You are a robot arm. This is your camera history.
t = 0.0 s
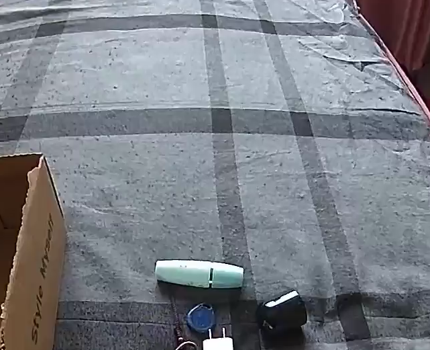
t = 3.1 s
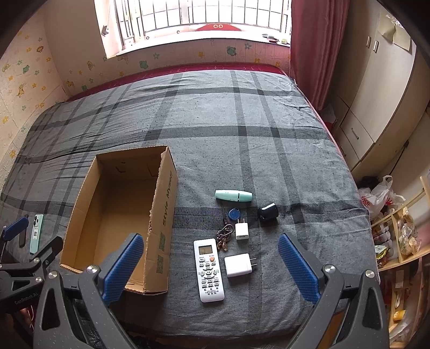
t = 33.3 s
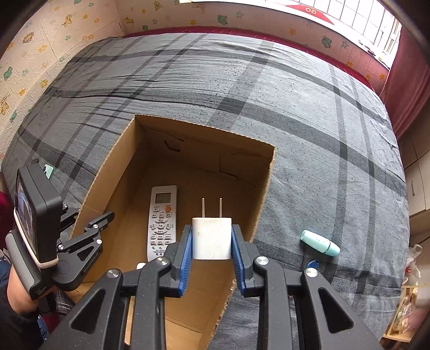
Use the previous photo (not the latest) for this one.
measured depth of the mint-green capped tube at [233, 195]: 38.0 cm
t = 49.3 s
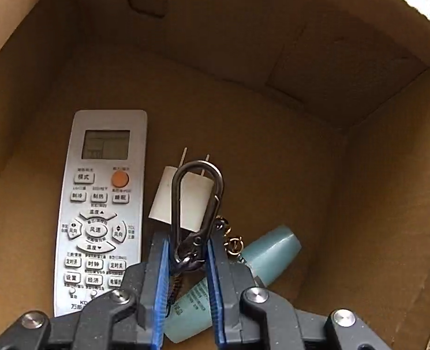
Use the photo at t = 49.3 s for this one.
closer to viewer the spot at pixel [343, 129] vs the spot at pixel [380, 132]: the spot at pixel [380, 132]
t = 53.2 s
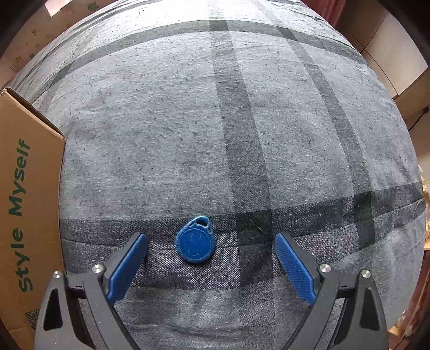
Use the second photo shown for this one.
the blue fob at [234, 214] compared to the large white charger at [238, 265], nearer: the large white charger
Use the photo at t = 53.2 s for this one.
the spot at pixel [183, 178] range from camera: 11.7 cm
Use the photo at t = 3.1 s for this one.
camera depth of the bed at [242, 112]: 57.4 cm
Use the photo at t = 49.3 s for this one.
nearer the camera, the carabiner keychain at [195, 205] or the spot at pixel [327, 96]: the carabiner keychain at [195, 205]
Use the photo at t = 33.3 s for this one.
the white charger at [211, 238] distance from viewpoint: 10.5 cm
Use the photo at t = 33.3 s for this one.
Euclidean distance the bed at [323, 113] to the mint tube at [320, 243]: 35.3 cm
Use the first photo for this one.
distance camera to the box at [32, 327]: 28.4 cm
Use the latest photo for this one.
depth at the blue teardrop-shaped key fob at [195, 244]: 10.5 cm
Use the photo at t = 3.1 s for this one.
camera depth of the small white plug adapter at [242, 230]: 33.5 cm
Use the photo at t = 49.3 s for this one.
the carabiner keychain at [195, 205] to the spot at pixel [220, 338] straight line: 8.1 cm
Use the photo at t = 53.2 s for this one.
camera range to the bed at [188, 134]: 12.3 cm
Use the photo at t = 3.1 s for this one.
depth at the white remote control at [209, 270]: 29.7 cm
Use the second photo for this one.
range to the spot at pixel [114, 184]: 43.1 cm
